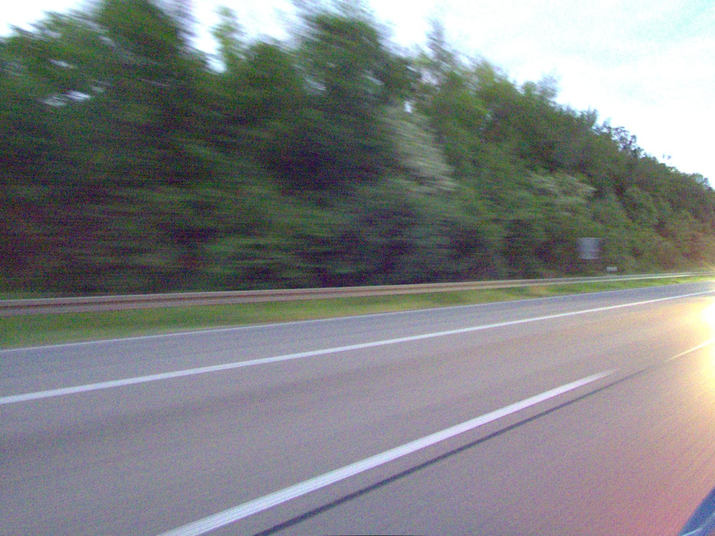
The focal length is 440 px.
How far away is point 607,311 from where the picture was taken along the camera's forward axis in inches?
536

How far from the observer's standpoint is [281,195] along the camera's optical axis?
79.0 feet

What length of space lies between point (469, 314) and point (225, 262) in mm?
13821

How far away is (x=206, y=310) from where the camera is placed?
37.2 ft

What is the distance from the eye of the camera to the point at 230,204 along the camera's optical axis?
23502mm

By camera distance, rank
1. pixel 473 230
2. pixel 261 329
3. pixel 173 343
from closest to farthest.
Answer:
1. pixel 173 343
2. pixel 261 329
3. pixel 473 230

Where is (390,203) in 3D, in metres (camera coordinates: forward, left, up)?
(26.23, -2.00, 3.70)

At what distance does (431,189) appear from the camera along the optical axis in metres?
29.0

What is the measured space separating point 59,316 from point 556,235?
129ft

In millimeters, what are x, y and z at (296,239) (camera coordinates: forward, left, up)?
(24272, 3266, 1492)

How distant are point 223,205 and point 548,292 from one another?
56.4 feet

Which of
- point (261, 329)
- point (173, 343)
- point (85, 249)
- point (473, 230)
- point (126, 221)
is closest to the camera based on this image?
point (173, 343)

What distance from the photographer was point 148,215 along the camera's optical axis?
25406mm

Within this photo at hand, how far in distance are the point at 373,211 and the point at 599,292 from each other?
1266cm

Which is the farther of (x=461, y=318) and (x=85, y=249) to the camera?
(x=85, y=249)

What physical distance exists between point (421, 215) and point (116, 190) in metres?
17.0

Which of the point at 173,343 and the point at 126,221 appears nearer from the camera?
the point at 173,343

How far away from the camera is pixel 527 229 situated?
36.2 m

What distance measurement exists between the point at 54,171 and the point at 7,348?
2333 cm

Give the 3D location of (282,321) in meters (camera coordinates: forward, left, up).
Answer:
(11.56, 1.93, -1.34)

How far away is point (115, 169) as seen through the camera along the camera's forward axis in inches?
912

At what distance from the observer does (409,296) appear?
52.4 feet

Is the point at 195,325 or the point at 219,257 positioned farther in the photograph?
the point at 219,257
